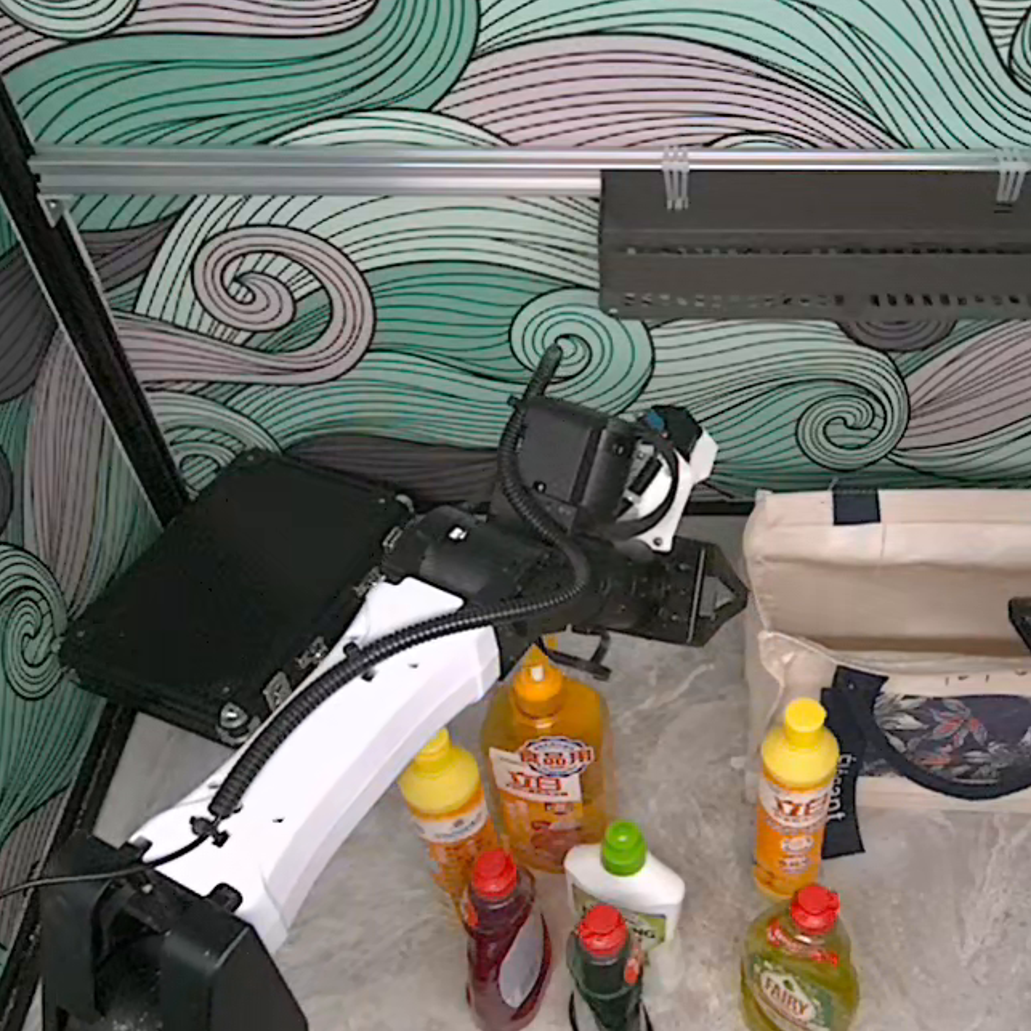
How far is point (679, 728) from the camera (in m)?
1.064
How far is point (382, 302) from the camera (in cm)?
109.3
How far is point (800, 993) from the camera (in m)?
0.795
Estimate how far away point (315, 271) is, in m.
1.071
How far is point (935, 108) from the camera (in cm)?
95.0
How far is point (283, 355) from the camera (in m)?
1.132
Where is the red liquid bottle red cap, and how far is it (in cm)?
(509, 975), 80.3 cm
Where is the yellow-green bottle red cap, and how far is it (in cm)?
(804, 986), 79.1 cm
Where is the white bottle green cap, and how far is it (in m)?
(619, 871), 0.783 m
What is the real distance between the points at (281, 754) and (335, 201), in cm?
67.5
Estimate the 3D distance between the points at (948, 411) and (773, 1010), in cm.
64.1
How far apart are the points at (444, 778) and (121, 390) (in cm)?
60.2
